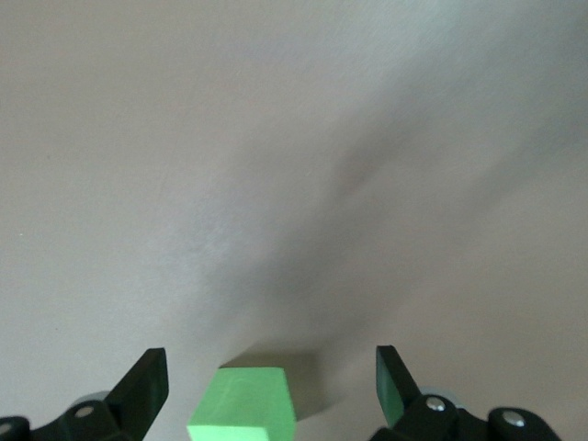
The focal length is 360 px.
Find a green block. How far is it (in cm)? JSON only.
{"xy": [245, 404], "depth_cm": 26.4}
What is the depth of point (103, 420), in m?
0.099
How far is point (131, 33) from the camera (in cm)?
22.6
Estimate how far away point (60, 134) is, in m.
0.259
